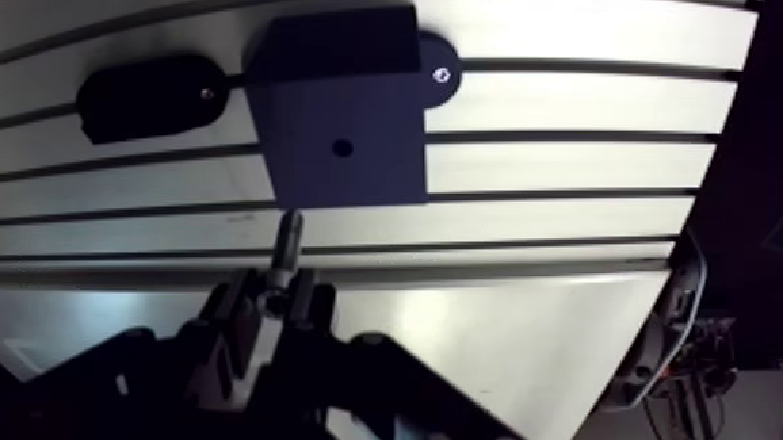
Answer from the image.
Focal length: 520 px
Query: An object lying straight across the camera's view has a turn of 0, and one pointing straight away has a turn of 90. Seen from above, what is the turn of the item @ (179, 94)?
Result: 0°.
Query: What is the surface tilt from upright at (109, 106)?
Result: 52°.
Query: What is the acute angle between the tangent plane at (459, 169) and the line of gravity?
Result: 90°.
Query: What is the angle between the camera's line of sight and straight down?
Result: 46°.
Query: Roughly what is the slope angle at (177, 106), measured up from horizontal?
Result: 24°.
